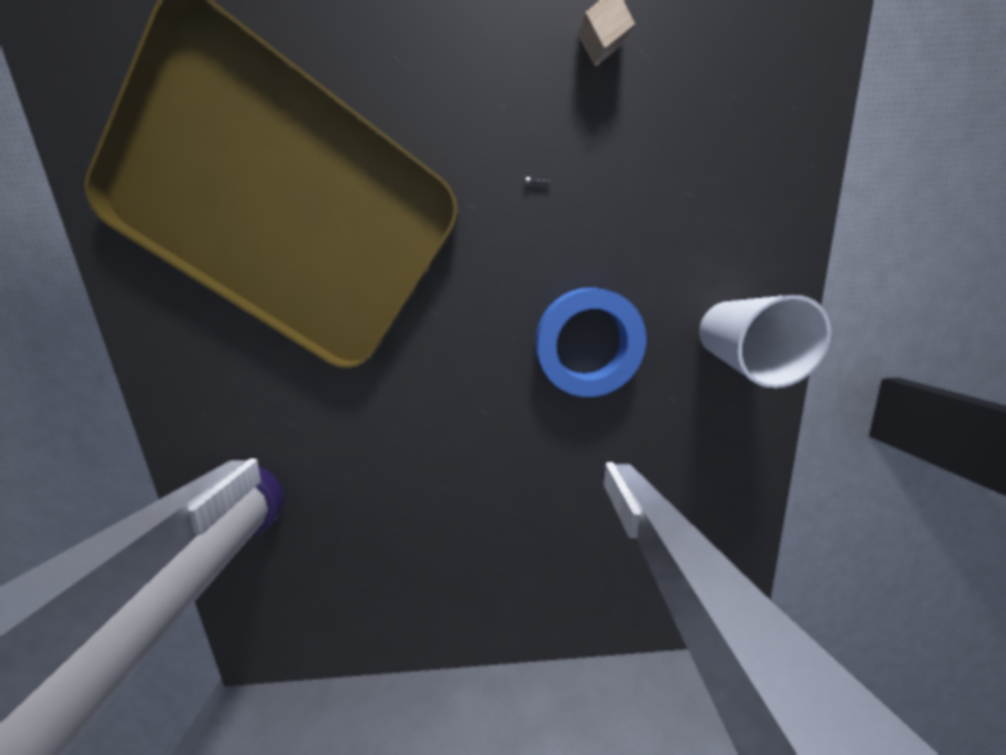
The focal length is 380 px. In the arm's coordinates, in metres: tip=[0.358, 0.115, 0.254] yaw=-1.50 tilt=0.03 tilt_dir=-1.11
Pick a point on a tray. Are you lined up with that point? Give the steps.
Tray: at (266, 184)
Going straight down, the gripper lands at: (472, 328)
Gap right in the picture ≈ -0.195 m
Gap up in the picture ≈ 0.136 m
Picture right, in the arm's axes = (cos(yaw), sin(yaw)) = (cos(-1.50), sin(-1.50)) = (0.071, -0.997)
Picture up, in the arm's axes = (-sin(yaw), cos(yaw)) = (0.997, 0.071)
Move = gap right × picture right + gap up × picture up = -0.195 × (0.071, -0.997) + 0.136 × (0.997, 0.071) = (0.122, 0.204) m
New position = tip + move = (0.358, 0.115) + (0.122, 0.204) = (0.480, 0.319) m
Length of the move = √(0.122² + 0.204²) = 0.238 m
Lined up (within 0.02 m)? 0.238 ≥ 0.02, so no
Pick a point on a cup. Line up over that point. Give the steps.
Cup: at (769, 338)
Going straight down, the gripper lands at: (472, 328)
Gap right in the picture ≈ 0.310 m
Gap up in the picture ≈ -0.003 m
Picture right, in the arm's axes = (cos(yaw), sin(yaw)) = (cos(-1.50), sin(-1.50)) = (0.071, -0.997)
Picture up, in the arm's axes = (-sin(yaw), cos(yaw)) = (0.997, 0.071)
Move = gap right × picture right + gap up × picture up = 0.310 × (0.071, -0.997) + (-0.003) × (0.997, 0.071) = (0.019, -0.309) m
New position = tip + move = (0.358, 0.115) + (0.019, -0.309) = (0.377, -0.194) m
Length of the move = √(0.019² + (-0.309)²) = 0.310 m
Lined up before moving (within 0.02 m)? 0.310 ≥ 0.02, so no
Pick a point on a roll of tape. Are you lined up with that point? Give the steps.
Roll of tape: at (616, 365)
Going straight down, the gripper lands at: (472, 328)
Gap right in the picture ≈ 0.156 m
Gap up in the picture ≈ -0.035 m
Picture right, in the arm's axes = (cos(yaw), sin(yaw)) = (cos(-1.50), sin(-1.50)) = (0.071, -0.997)
Picture up, in the arm's axes = (-sin(yaw), cos(yaw)) = (0.997, 0.071)
Move = gap right × picture right + gap up × picture up = 0.156 × (0.071, -0.997) + (-0.035) × (0.997, 0.071) = (-0.024, -0.158) m
New position = tip + move = (0.358, 0.115) + (-0.024, -0.158) = (0.334, -0.043) m
Length of the move = √((-0.024)² + (-0.158)²) = 0.160 m
Lined up (within 0.02 m)? 0.160 ≥ 0.02, so no
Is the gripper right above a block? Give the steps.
Block: at (605, 29)
Going straight down, the gripper lands at: (472, 328)
Gap right in the picture ≈ 0.114 m
Gap up in the picture ≈ 0.256 m
Picture right, in the arm's axes = (cos(yaw), sin(yaw)) = (cos(-1.50), sin(-1.50)) = (0.071, -0.997)
Picture up, in the arm's axes = (-sin(yaw), cos(yaw)) = (0.997, 0.071)
Move = gap right × picture right + gap up × picture up = 0.114 × (0.071, -0.997) + 0.256 × (0.997, 0.071) = (0.263, -0.095) m
New position = tip + move = (0.358, 0.115) + (0.263, -0.095) = (0.621, 0.020) m
Length of the move = √(0.263² + (-0.095)²) = 0.280 m
Lined up (within 0.02 m)? 0.280 ≥ 0.02, so no
